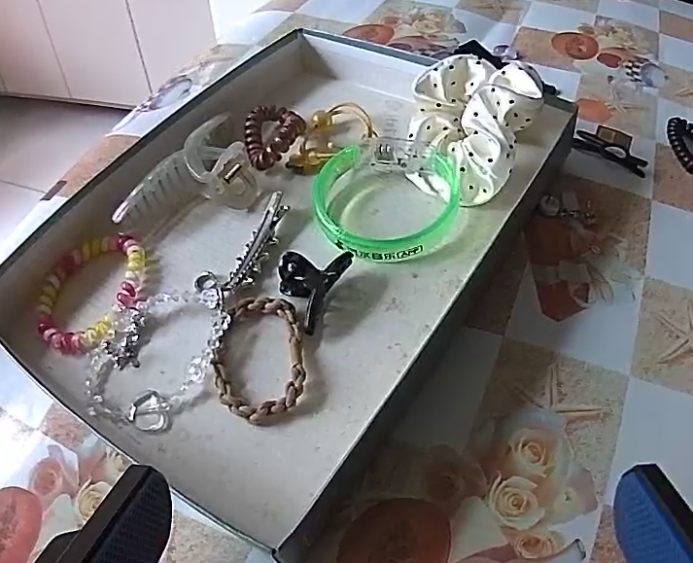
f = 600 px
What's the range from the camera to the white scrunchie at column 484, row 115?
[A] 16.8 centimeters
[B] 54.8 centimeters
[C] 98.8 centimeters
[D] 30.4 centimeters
D
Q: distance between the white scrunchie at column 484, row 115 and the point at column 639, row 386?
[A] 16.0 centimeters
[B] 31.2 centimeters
A
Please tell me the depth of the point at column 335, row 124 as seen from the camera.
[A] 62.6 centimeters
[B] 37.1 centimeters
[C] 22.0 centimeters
B
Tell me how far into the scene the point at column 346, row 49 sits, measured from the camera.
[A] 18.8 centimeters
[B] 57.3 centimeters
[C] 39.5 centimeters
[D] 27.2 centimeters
C
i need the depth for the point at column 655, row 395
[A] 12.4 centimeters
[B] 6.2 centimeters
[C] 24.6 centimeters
C
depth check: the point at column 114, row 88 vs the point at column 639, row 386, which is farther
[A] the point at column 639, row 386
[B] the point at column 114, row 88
B
